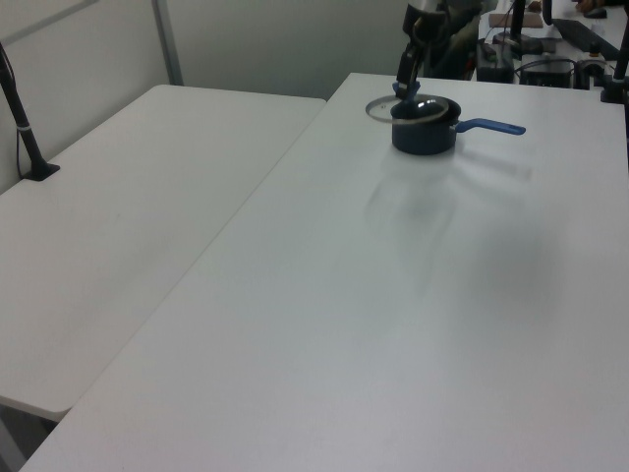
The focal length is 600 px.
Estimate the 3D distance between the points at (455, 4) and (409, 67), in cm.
18.4
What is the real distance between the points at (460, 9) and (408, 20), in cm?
16.3
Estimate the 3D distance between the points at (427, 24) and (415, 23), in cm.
2.2
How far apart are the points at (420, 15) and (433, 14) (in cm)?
2.7
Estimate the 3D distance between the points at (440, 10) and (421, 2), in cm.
3.9
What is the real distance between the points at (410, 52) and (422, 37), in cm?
3.3
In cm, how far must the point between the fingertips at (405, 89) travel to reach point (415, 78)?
3.5
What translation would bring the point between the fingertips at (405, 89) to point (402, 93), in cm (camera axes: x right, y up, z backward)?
-1.2, -1.8, 4.0
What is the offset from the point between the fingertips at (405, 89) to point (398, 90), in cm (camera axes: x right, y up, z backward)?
-2.0, -1.2, 4.1
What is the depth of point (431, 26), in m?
1.104
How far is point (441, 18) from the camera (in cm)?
110.7
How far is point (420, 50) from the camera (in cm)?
114.9
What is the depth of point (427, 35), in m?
1.115
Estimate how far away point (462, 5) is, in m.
0.956
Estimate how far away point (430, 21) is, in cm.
109.6
